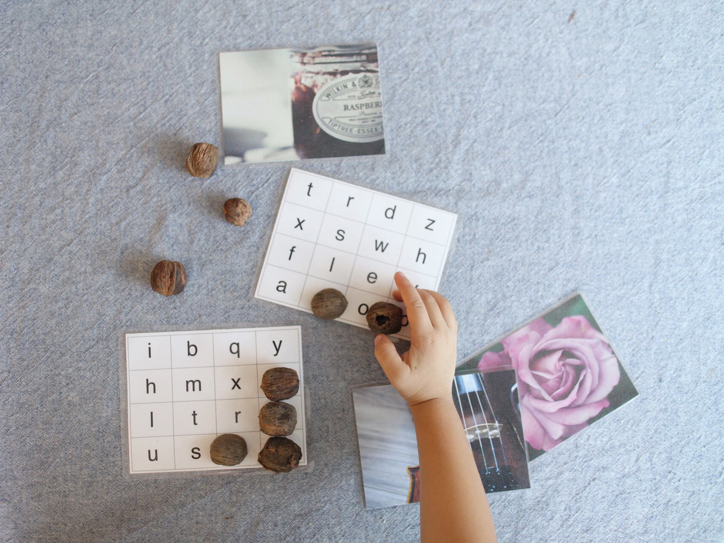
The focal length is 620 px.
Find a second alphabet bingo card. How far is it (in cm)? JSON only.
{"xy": [350, 244], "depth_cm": 54.9}
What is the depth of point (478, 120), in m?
0.56
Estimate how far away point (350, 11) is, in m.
0.57
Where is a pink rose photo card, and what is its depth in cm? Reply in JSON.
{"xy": [559, 373], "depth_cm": 54.9}
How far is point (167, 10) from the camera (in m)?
0.56
